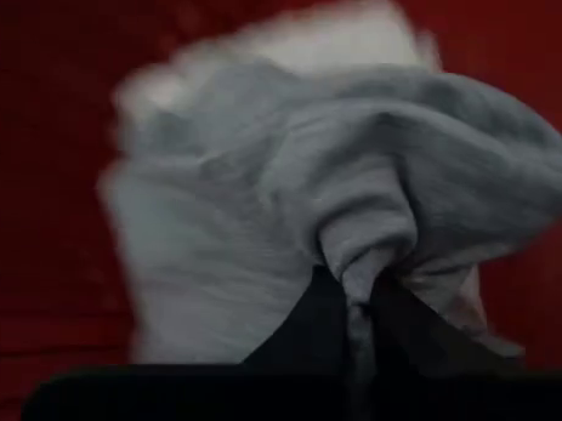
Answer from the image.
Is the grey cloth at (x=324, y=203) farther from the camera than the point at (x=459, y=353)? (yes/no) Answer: Yes.
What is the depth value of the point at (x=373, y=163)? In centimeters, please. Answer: The distance between the lens and the point at (x=373, y=163) is 10.1 centimeters.
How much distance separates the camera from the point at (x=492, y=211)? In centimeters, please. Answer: From the viewpoint of this photo, the point at (x=492, y=211) is 10.3 centimeters away.
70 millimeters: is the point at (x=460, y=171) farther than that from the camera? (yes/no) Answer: Yes.
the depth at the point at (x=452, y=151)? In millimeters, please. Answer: The camera sees the point at (x=452, y=151) at a depth of 98 millimeters.
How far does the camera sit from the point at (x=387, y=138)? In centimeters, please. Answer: The estimated depth of the point at (x=387, y=138) from the camera is 10.0 centimeters.
